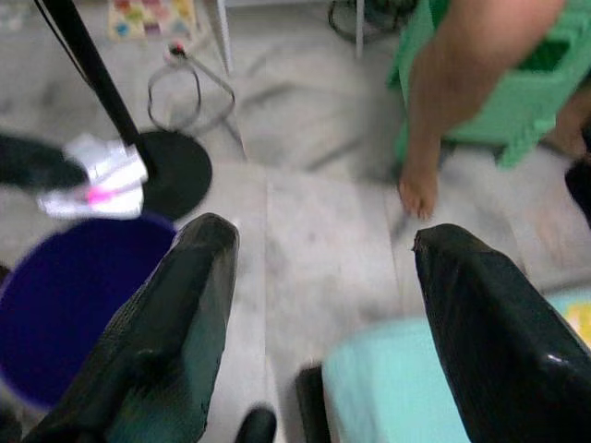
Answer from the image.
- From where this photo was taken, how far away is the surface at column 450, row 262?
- 7.9 centimeters
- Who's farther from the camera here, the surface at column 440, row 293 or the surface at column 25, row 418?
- the surface at column 25, row 418
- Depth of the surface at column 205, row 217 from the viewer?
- 9.4 centimeters
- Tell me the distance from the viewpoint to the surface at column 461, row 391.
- 7.7 centimeters
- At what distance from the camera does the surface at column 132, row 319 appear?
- 6.0 centimeters
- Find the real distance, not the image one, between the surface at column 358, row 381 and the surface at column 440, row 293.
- 32.0 centimeters
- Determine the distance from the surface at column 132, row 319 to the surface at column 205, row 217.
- 3.8 centimeters
